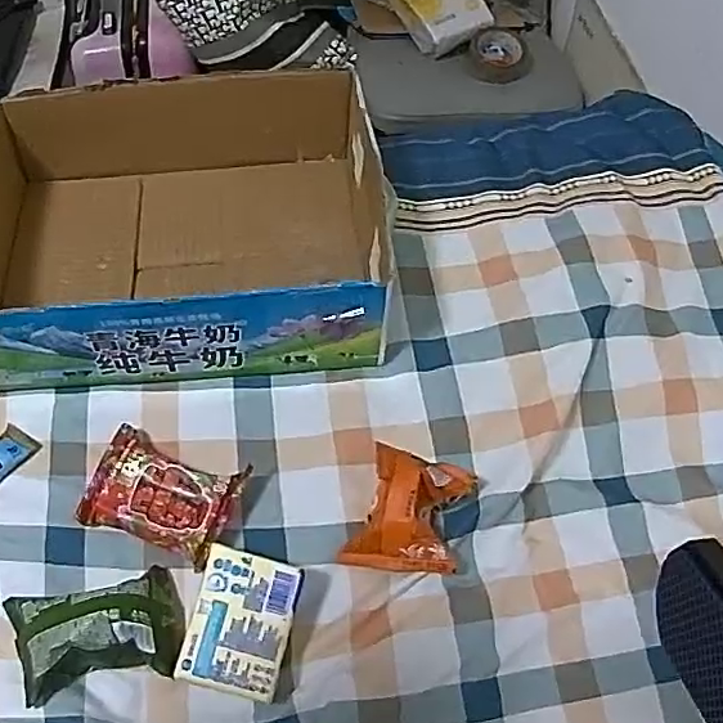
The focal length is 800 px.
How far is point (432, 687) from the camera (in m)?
0.499
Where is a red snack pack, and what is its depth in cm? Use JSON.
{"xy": [160, 493], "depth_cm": 55.4}
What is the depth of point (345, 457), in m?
0.593
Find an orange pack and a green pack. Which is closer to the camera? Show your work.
Orange pack: at (411, 506), depth ≈ 52.6 cm
Green pack: at (95, 631), depth ≈ 47.3 cm
Depths: 47.3 < 52.6
Closer to the camera: green pack
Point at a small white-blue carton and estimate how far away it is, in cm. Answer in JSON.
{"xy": [243, 618], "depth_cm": 48.5}
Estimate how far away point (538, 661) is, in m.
0.509
